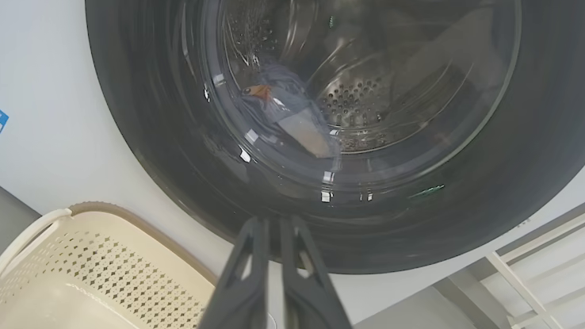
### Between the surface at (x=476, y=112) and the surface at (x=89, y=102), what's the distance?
Just about 15.2 inches.

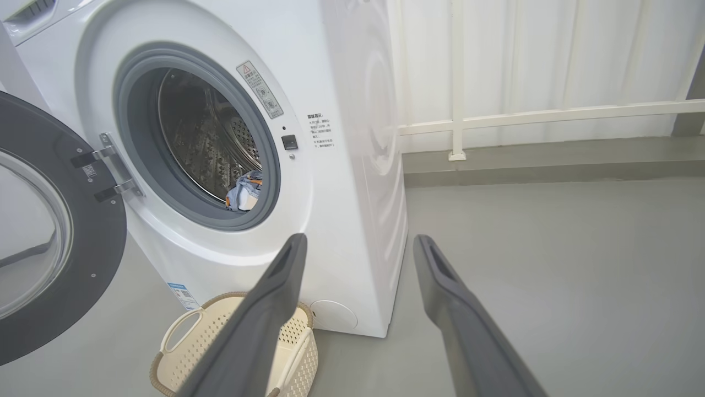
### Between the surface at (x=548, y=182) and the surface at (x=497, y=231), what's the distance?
Just about 13.5 inches.

